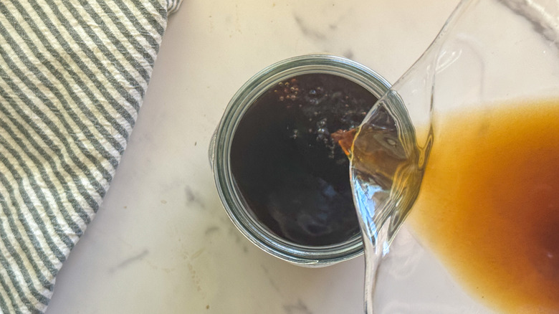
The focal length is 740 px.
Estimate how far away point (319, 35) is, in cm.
38.1
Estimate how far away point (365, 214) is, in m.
0.294
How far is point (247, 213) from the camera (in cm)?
34.7
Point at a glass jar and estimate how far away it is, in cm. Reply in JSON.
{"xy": [224, 156], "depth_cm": 34.8}
